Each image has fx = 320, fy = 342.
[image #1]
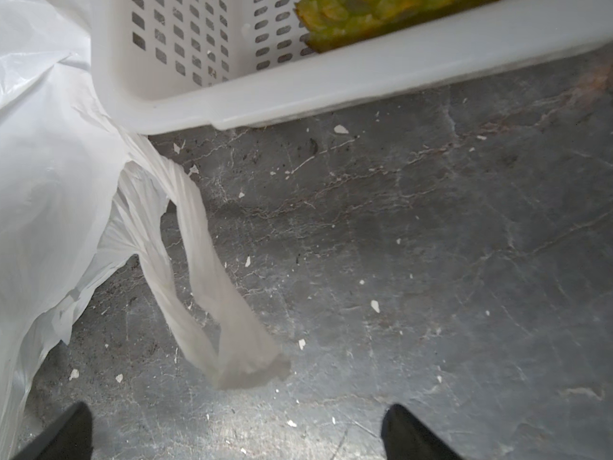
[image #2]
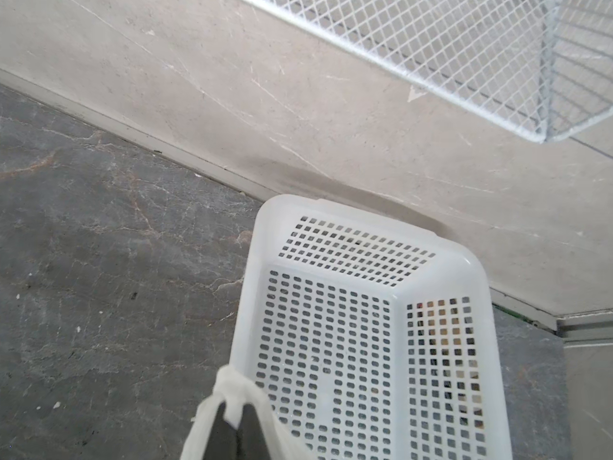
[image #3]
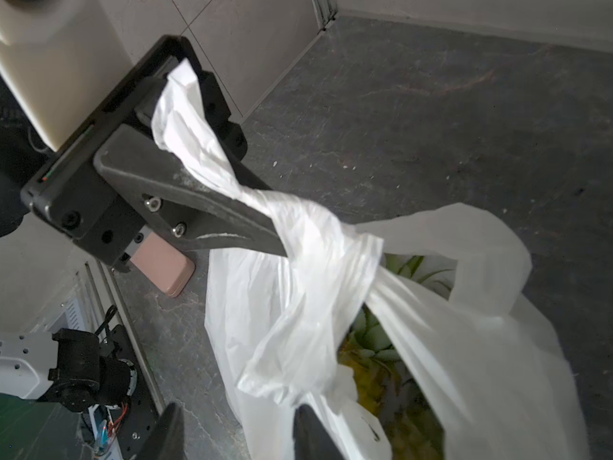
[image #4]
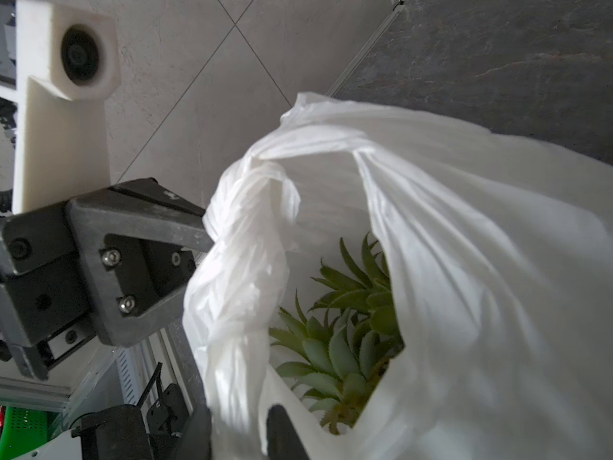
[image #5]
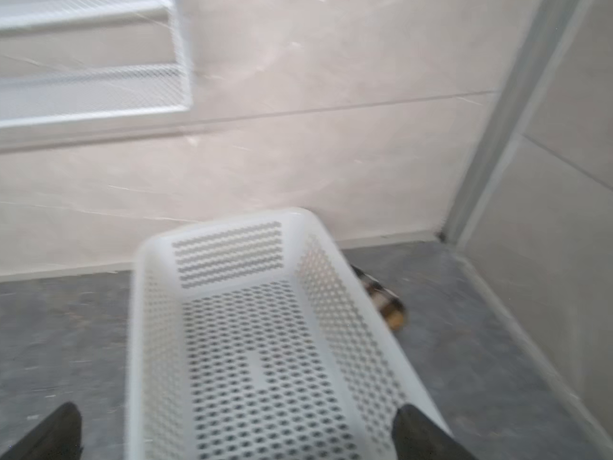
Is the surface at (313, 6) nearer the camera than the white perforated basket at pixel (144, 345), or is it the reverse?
white perforated basket at pixel (144, 345)

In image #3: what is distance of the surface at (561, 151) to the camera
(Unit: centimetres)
42.6

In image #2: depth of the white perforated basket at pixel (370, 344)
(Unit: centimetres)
42.0

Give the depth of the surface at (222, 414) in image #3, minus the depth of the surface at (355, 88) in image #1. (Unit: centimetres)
28.9

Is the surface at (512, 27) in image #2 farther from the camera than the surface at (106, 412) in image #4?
no

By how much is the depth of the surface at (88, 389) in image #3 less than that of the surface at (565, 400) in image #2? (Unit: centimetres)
13.6

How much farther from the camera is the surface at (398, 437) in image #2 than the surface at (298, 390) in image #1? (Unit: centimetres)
18.1

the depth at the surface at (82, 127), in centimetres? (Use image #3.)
12.2

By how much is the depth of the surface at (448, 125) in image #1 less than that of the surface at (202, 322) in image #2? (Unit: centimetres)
14.8

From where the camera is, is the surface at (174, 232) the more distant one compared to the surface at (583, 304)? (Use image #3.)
no

